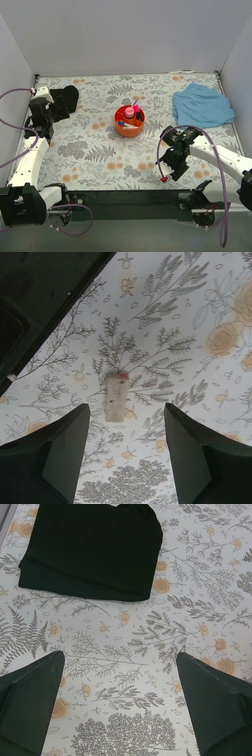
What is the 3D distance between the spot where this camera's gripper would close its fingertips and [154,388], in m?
0.071

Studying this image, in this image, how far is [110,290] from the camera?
0.167 meters

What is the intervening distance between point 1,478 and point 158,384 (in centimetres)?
17.2

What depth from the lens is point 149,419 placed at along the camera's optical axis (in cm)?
23.3

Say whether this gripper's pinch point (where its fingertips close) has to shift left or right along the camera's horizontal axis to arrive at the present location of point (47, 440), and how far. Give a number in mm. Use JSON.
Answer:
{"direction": "left", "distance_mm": 31}

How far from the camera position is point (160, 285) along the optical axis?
164 mm

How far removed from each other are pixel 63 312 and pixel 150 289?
76mm

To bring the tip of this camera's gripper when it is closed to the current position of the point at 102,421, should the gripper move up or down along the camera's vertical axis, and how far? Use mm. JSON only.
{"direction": "down", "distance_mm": 29}

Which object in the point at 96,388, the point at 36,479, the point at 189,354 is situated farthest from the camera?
the point at 96,388

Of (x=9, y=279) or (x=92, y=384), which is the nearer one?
(x=9, y=279)

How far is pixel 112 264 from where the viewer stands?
158 mm

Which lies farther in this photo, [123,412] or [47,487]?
[123,412]

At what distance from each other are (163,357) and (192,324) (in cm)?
3.9

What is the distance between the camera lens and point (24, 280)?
165 millimetres

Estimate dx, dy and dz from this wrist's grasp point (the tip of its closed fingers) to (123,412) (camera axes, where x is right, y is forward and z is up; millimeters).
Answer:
(-3, 65, -15)

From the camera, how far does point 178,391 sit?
214 millimetres

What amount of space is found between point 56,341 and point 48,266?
0.198 feet

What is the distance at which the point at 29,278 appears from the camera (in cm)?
16.4

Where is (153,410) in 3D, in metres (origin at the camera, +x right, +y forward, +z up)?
(0.030, 0.227, -0.036)

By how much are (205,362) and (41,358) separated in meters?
0.157

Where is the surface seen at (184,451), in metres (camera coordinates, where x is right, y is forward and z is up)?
(0.026, 0.092, -0.033)

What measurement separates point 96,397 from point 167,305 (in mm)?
114

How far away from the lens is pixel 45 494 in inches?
2.85

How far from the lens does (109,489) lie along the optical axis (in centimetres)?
30.1

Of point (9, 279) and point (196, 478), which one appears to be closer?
point (196, 478)

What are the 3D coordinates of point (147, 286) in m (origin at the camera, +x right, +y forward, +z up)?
(0.017, 0.165, 0.073)

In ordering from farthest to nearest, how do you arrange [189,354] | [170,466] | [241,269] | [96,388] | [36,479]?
[170,466] > [96,388] > [189,354] > [241,269] > [36,479]
